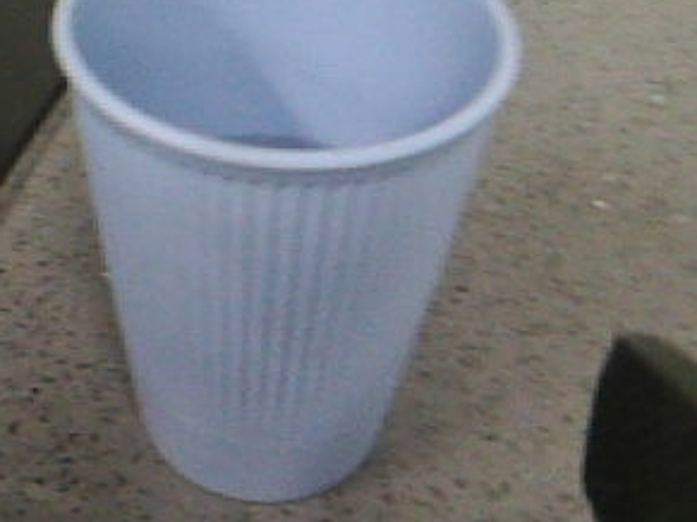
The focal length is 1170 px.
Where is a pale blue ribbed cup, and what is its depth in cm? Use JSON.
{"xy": [293, 77], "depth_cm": 25.7}
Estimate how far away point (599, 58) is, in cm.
40.2
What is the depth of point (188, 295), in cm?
21.5
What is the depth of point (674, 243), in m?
0.33
